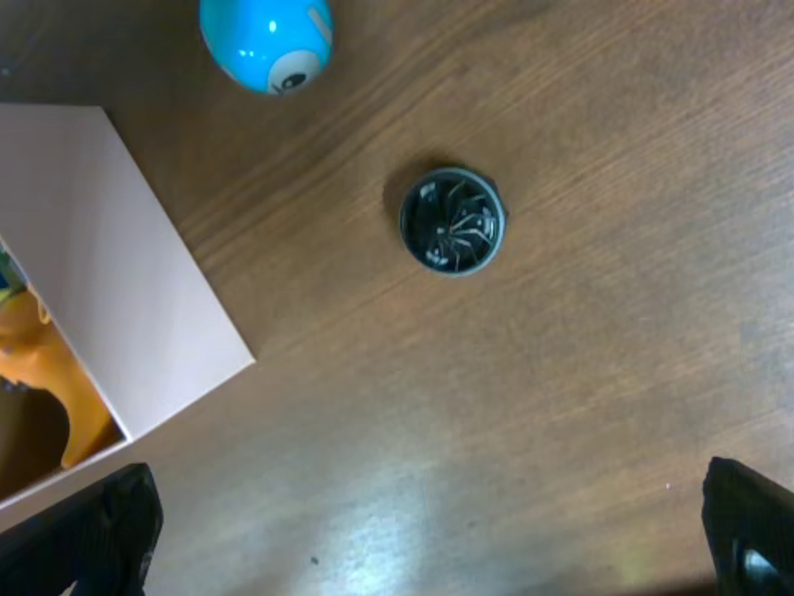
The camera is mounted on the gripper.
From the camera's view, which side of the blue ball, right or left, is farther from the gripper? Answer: left
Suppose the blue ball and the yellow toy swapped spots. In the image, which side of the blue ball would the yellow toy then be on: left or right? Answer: right
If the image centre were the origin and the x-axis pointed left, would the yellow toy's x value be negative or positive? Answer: positive
